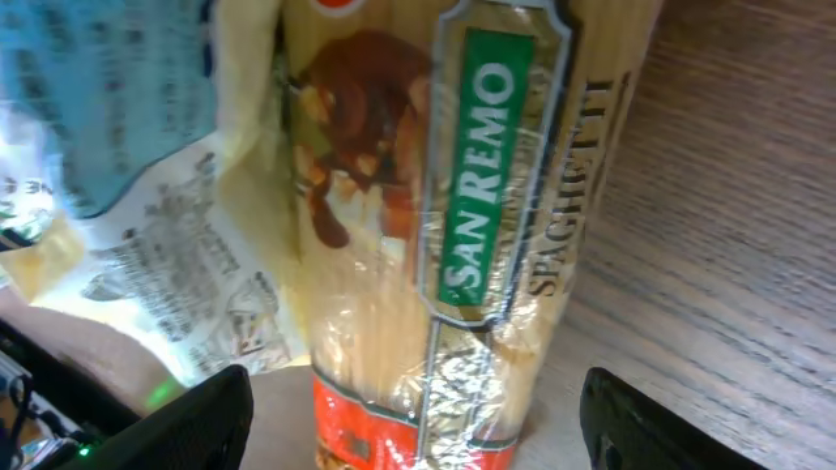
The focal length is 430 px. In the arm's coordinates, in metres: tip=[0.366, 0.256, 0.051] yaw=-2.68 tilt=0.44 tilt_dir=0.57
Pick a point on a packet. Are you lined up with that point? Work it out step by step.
Packet: pixel (460, 97)
Going straight down, the gripper lands at: (448, 332)
Offset right in the image ≈ 0.003 m
Offset up in the image ≈ 0.061 m
Image right, in the arm's axes = (cos(yaw), sin(yaw)) = (cos(-2.68), sin(-2.68)) = (-0.895, -0.445)
Image up, in the arm's axes = (-sin(yaw), cos(yaw)) = (0.445, -0.895)
Move = offset right * image right + offset up * image up = 0.003 * (-0.895, -0.445) + 0.061 * (0.445, -0.895) = (0.024, -0.056) m
Goal = tip + move = (0.366, 0.256) + (0.024, -0.056) = (0.390, 0.200) m
Distance to move = sqrt(0.024^2 + (-0.056)^2) = 0.061 m
Lined up (within 0.02 m)? 0.061 >= 0.02, so no
